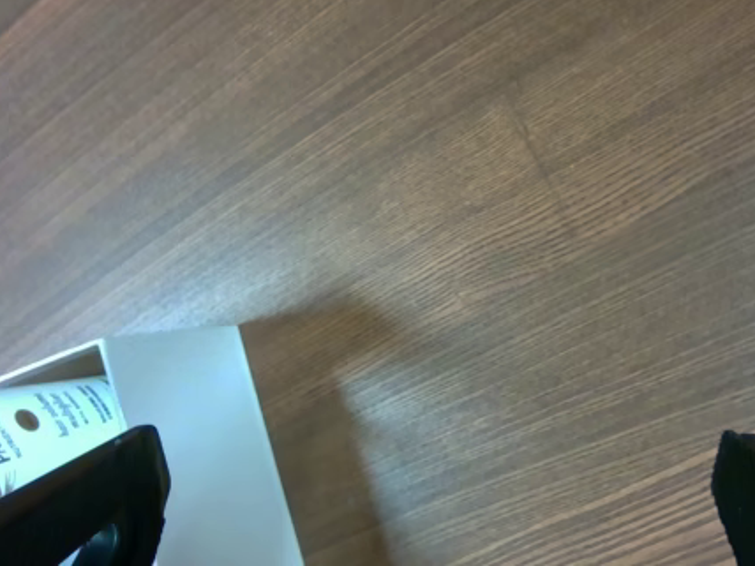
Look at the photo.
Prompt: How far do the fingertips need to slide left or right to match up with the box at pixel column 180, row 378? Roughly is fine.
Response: 152 mm left.

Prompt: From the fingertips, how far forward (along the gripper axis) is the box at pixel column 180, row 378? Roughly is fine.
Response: Around 182 mm.

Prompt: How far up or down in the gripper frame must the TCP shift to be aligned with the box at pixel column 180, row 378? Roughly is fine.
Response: 125 mm down.

